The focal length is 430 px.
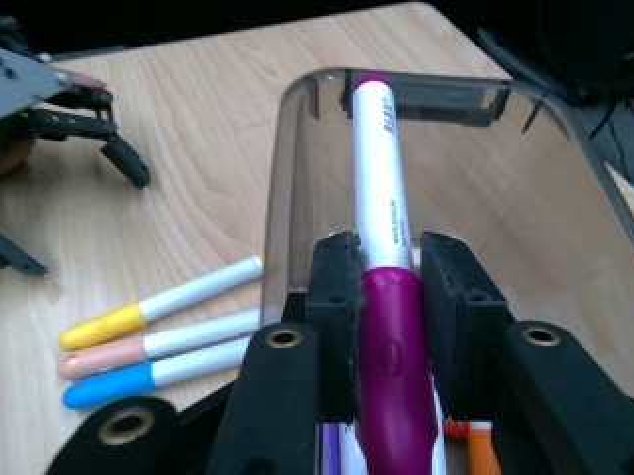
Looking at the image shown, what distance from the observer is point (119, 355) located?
25.9 centimetres

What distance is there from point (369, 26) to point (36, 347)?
456 mm

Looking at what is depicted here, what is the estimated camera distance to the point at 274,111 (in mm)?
411

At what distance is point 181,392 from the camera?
262 mm

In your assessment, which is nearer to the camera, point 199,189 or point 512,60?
point 199,189

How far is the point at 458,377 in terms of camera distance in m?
0.07

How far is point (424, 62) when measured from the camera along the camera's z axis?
18.53 inches

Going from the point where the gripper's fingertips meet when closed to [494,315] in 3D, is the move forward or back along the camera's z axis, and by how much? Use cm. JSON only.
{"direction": "back", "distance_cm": 4.0}

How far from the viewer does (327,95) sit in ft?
0.79

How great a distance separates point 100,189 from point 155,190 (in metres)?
0.04

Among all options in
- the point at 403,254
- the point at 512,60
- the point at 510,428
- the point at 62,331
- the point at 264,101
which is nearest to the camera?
the point at 510,428

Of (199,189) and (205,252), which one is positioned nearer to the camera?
(205,252)

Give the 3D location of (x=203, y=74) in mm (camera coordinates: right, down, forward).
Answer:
(-112, -162, 437)

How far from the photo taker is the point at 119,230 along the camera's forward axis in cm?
32.7

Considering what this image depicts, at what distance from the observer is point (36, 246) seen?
318 millimetres

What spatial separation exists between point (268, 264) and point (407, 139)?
0.15 metres

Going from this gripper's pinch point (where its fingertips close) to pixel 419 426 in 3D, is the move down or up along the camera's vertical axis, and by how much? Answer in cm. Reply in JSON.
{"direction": "down", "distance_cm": 3.0}

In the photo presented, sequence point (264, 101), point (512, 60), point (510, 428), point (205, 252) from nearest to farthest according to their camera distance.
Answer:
1. point (510, 428)
2. point (205, 252)
3. point (264, 101)
4. point (512, 60)

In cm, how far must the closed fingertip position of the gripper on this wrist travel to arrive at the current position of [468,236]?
23.5

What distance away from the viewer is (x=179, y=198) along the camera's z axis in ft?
1.14

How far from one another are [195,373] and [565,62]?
160.9 centimetres

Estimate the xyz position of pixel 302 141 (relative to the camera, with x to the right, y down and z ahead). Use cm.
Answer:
(-0.7, -4.8, 21.4)

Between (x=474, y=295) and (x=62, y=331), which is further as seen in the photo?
(x=62, y=331)

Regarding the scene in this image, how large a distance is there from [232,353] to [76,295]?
0.12m

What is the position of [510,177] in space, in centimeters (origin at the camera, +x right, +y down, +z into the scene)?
(12.6, -4.0, 27.2)

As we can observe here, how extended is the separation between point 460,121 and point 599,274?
0.388 feet

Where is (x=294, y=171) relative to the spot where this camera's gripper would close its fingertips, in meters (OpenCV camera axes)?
(-0.028, -0.036, 0.083)
